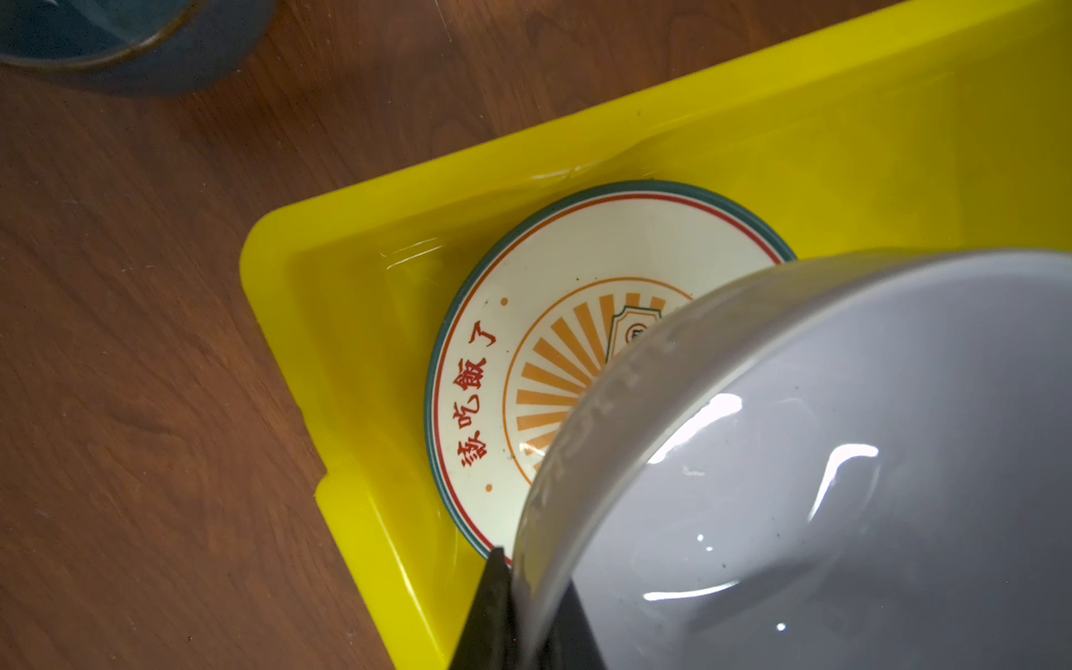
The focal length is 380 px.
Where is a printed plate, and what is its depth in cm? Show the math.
Pixel: (493, 372)
Edges: (433, 473), (701, 189)
Size in the image = sqrt((701 - 433)^2 + (473 - 189)^2) = 390 px
Actual size: about 17.3 cm
Depth = focal length * actual size / size in the image = 380 * 17.3 / 390 = 16.9 cm
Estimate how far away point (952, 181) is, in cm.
22.1
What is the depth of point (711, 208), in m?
0.17
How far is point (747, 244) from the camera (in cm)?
17.2
